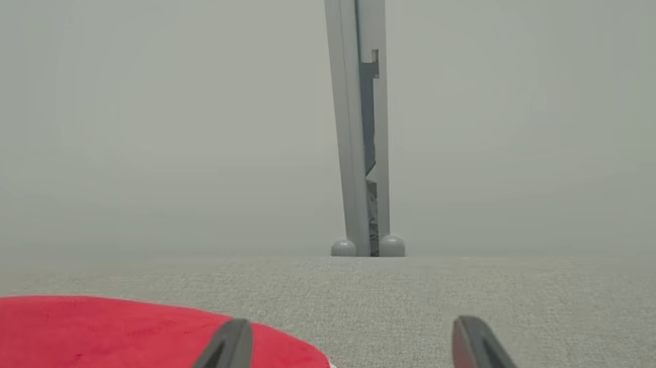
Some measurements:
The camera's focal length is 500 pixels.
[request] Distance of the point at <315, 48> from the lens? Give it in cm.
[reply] Roughly 67.3 cm.
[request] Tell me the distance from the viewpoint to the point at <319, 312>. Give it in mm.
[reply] Estimated at 360 mm.
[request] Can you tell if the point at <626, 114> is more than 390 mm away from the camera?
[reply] Yes.
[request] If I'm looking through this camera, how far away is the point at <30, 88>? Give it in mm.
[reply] The depth is 750 mm.
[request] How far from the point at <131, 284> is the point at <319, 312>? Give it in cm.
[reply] About 18.2 cm.
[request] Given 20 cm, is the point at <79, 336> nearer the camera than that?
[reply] No.
